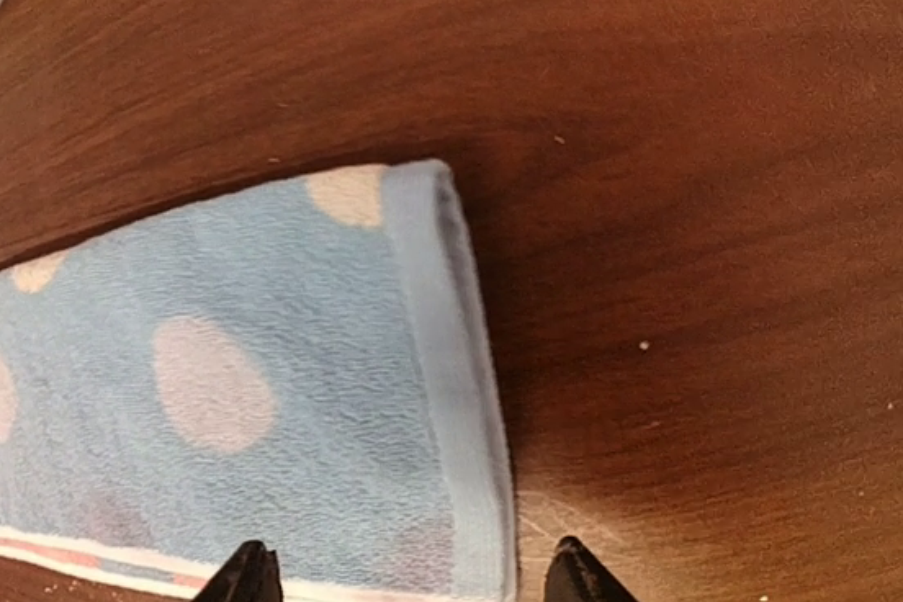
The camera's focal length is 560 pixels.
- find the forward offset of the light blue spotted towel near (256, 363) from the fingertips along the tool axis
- Approximately 6 cm
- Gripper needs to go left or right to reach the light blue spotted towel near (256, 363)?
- Left
